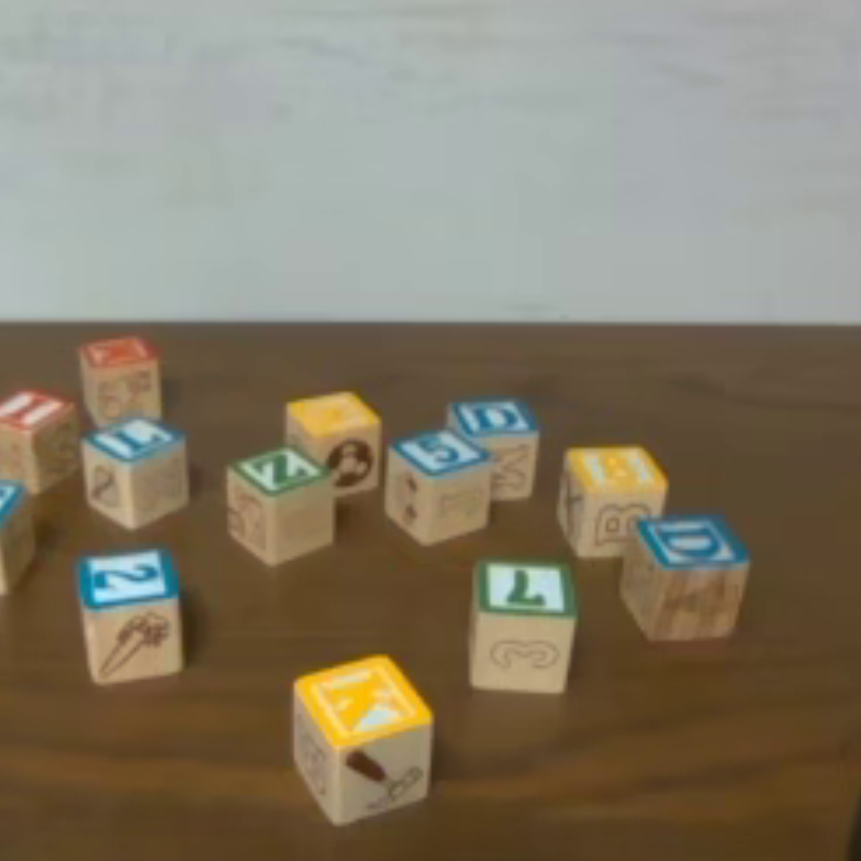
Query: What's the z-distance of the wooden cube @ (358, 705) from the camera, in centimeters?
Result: The camera is separated from the wooden cube @ (358, 705) by 31.0 cm.
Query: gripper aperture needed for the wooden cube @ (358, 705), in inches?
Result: A grasp on the wooden cube @ (358, 705) requires a jaw opening of about 1.6 in.
